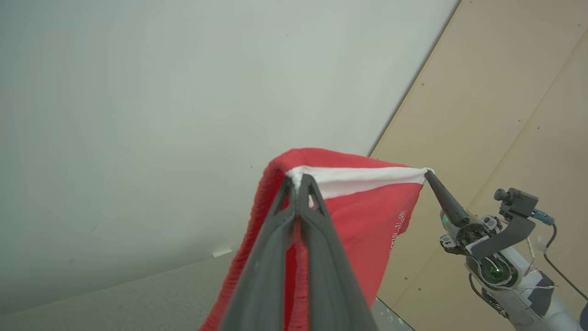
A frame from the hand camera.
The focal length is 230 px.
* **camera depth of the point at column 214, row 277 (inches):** 20.0
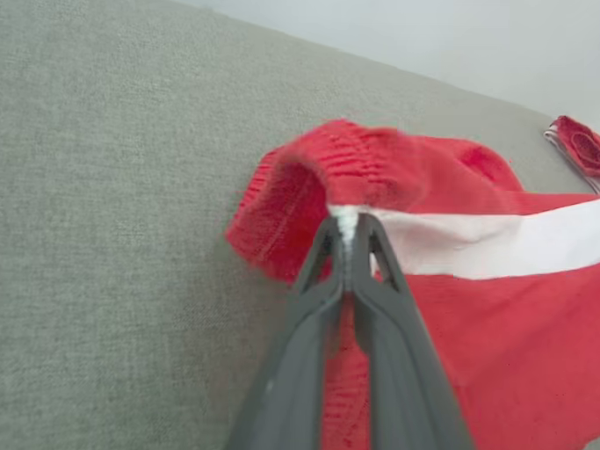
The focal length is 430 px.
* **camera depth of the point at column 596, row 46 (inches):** 25.7
